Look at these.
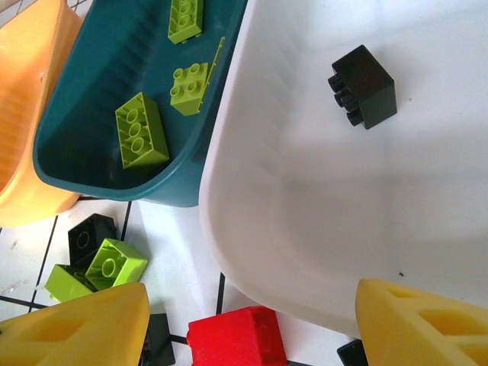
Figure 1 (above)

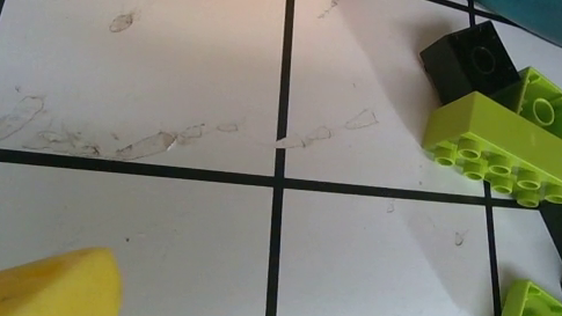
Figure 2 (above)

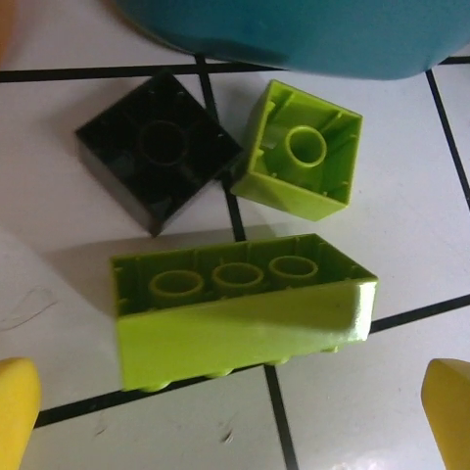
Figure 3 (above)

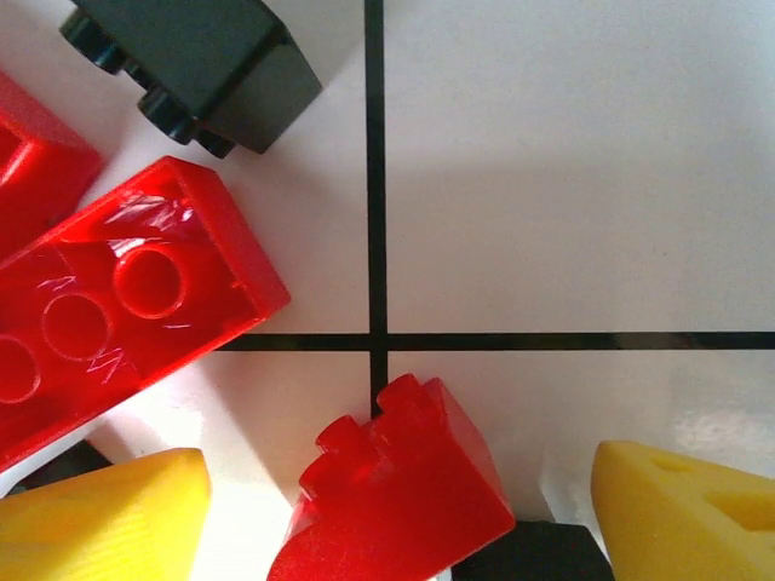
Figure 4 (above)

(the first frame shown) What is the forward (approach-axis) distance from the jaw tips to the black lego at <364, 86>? Approximately 9.2cm.
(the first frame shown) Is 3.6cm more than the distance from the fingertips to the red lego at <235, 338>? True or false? False.
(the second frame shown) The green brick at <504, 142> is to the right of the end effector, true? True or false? True.
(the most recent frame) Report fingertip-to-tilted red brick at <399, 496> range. I'd put it at 1.2cm.
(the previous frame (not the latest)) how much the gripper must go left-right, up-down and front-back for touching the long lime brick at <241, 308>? You'd move 0.2cm to the right, 1.9cm up and 0.2cm forward.
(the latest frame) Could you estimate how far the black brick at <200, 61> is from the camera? It's 7.0cm away.
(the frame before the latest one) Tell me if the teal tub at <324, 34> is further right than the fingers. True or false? True.
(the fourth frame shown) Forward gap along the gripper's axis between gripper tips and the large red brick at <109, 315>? 0.6cm from the fingertips.
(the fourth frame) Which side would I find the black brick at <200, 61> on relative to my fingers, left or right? Easy: left.
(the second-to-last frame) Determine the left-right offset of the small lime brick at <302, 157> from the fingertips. It's 2.3cm to the right.
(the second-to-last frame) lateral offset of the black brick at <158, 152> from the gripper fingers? Something like 1.9cm to the left.
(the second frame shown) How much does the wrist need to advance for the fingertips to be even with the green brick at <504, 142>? Looks like 8.6cm.
